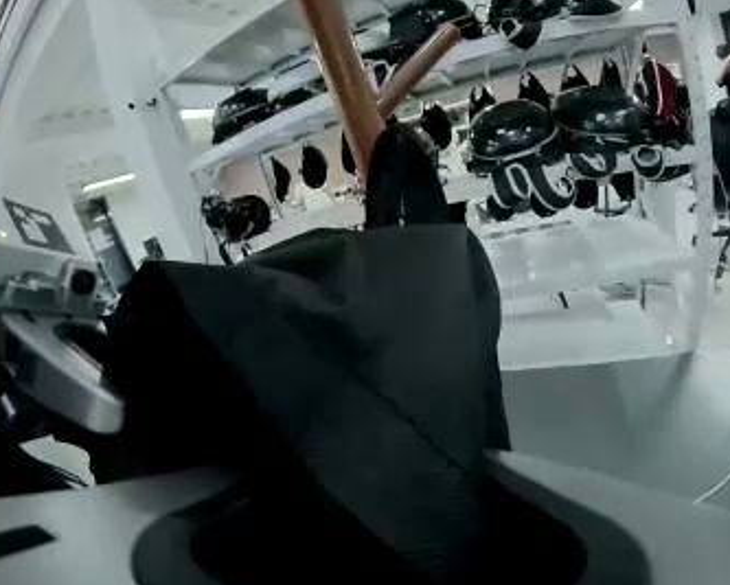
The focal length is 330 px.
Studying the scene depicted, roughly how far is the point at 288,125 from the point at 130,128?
78.7 centimetres

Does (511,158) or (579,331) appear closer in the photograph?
(511,158)

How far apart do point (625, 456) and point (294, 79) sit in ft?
5.58

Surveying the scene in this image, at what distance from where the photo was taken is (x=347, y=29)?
20.9cm

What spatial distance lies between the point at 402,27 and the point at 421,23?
0.197 feet

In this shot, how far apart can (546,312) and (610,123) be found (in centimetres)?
115.0

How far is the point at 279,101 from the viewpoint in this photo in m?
1.18

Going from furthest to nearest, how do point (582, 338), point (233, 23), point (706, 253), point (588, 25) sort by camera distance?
point (582, 338) → point (233, 23) → point (706, 253) → point (588, 25)

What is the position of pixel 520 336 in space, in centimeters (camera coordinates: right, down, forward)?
(79.4, 22.9, 157.8)

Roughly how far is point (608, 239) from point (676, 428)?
0.78m

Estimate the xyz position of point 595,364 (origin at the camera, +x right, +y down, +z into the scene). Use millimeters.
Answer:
(873, 284, 1079)

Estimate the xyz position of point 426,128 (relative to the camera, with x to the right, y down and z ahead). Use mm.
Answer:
(286, -798, 1483)

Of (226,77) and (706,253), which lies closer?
(706,253)

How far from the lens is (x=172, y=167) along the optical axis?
1358 mm

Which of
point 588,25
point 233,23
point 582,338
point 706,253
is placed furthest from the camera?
point 582,338

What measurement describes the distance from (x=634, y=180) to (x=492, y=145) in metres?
0.85

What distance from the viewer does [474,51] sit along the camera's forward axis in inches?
31.92

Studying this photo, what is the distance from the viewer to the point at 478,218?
1583mm

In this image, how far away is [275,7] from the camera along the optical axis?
95.9 cm

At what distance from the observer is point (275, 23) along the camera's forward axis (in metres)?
1.08

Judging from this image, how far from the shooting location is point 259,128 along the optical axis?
3.888ft

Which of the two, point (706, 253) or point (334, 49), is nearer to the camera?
point (334, 49)

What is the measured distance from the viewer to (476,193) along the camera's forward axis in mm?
1048
